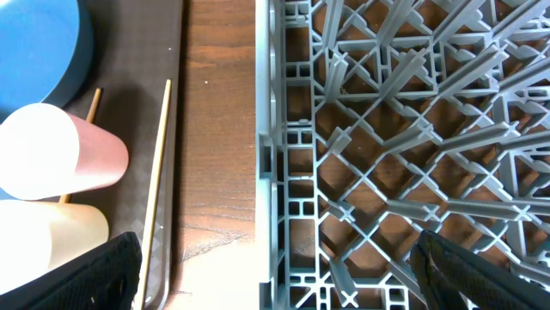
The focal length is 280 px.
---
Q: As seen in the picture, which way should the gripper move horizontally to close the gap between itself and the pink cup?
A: Left
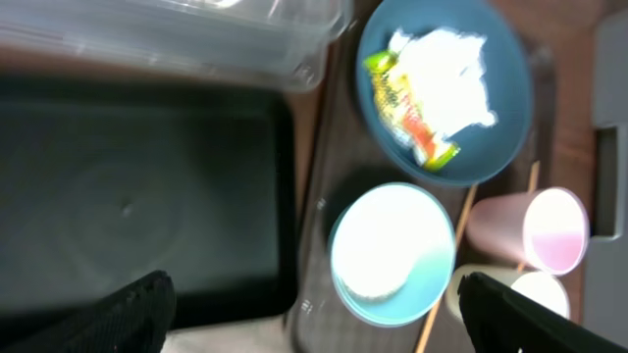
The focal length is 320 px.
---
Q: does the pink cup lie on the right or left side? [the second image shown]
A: Right
